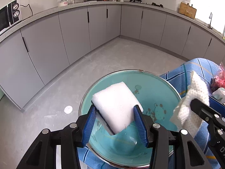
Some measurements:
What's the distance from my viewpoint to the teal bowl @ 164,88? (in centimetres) Looks like 22.5 centimetres.
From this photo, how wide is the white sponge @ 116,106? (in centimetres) My estimate is 5.6 centimetres.
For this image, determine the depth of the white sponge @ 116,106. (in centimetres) Estimated at 11.2 centimetres.
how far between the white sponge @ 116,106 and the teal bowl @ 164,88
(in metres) Looks like 0.170 metres.
